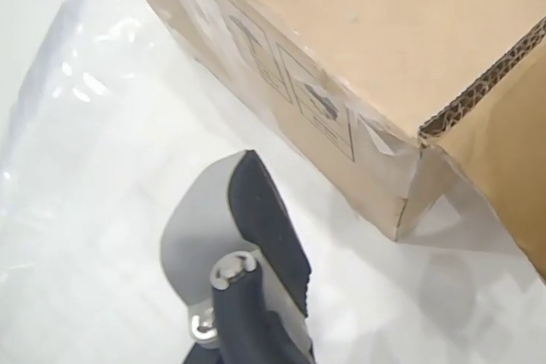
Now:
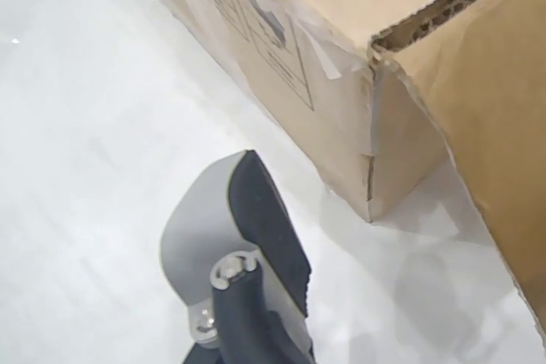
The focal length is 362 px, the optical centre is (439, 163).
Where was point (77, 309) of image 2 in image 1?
[141, 339]
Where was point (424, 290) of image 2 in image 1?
[448, 298]
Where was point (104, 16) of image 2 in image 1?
[131, 64]
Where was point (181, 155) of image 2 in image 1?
hidden
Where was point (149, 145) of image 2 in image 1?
[189, 184]
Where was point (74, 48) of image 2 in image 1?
[107, 97]
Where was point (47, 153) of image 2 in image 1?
[96, 198]
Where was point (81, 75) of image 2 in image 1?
[117, 123]
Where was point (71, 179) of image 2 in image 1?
[121, 221]
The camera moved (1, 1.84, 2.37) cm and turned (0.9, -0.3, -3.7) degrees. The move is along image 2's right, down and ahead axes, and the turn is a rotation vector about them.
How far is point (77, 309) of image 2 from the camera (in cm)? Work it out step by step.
In image 1: (141, 339)
Lens distortion: too large to triangulate
Estimated depth: about 17.7 cm
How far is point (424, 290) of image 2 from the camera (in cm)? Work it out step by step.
In image 1: (448, 298)
Lens distortion: small
With the camera's turn undone = (448, 298) rotated by (-0.9, 0.3, 3.7) degrees = (441, 305)
Disparity in x = 441 - 424 = 17 px
Pixels from centre = 441 - 439 = 2 px
Depth = (focal length * move right - pixels from centre * move ahead) / disparity = (362 * 1 - 2 * 2.37) / 17 = (362 - 4.74) / 17 = 357.26 / 17 = 21.0 cm
